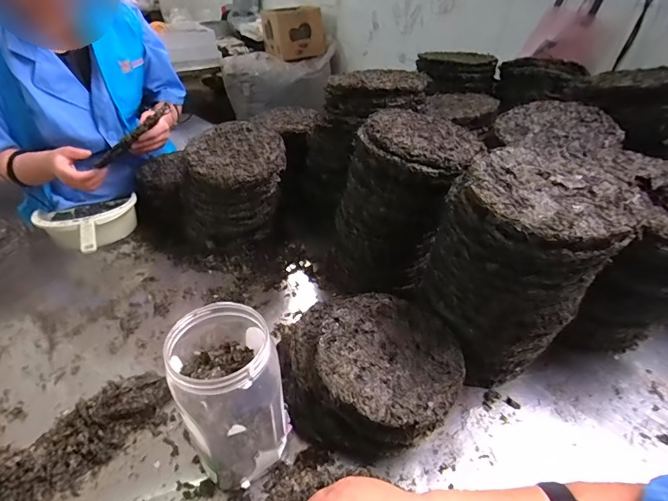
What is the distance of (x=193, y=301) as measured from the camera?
29.85 inches

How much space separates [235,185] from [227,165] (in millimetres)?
52

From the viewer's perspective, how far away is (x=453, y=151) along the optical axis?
2.024 feet

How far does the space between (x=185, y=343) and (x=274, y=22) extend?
1833mm

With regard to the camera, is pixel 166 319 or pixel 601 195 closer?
pixel 601 195

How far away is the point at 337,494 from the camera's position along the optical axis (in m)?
0.350

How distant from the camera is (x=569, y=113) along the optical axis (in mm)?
720

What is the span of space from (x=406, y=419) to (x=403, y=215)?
1.052ft

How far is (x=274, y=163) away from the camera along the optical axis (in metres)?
0.783

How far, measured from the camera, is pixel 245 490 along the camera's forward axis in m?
0.482

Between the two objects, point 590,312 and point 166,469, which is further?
point 590,312

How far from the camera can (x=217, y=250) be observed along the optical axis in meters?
0.853

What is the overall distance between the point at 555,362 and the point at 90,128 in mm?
1084

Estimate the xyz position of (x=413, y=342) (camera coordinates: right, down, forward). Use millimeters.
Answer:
(112, 129, 554)

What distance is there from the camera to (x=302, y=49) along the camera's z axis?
6.472ft

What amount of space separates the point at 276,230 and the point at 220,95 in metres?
2.043

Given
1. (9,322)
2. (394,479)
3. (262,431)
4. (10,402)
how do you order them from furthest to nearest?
1. (9,322)
2. (10,402)
3. (394,479)
4. (262,431)

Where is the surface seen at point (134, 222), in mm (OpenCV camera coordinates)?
(-472, -66, 920)

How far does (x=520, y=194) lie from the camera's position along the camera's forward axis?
48.9 cm

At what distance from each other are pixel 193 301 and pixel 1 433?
1.077 feet

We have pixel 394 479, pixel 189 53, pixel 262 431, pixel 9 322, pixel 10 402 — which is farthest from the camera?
pixel 189 53

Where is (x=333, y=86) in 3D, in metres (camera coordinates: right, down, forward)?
(-0.001, -0.319, 0.764)

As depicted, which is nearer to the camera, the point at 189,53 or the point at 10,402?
the point at 10,402
